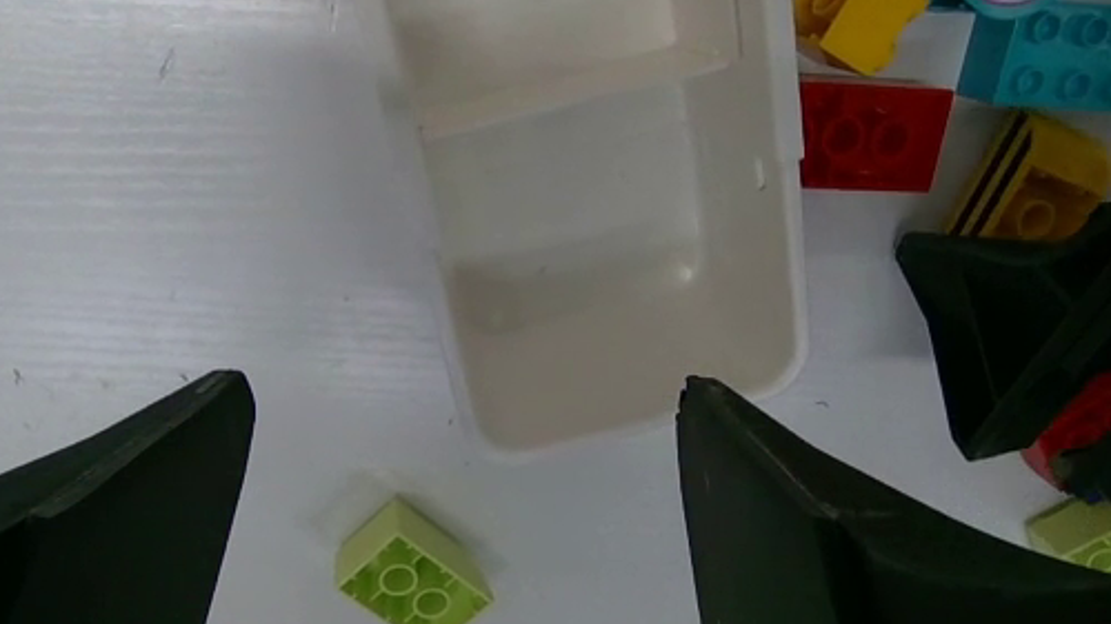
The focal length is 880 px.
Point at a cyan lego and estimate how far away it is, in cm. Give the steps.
Position in the image: (1074, 56)
Edges: (1073, 110), (1081, 3)
Size in the image = sqrt((1081 - 1073)^2 + (110 - 3)^2) = 107 px
Actual size ≈ 3.1 cm
Depth = focal length * actual size / size in the image = 880 * 3.1 / 107 = 25.5 cm
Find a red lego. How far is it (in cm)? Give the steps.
Position in the image: (872, 132)
Edges: (870, 189), (877, 82)
Size in the image = sqrt((877 - 870)^2 + (189 - 82)^2) = 107 px
Actual size ≈ 3.2 cm
Depth = focal length * actual size / size in the image = 880 * 3.2 / 107 = 26.3 cm
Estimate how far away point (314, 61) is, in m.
0.250
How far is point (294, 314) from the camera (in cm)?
28.0
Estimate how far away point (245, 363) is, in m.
0.284
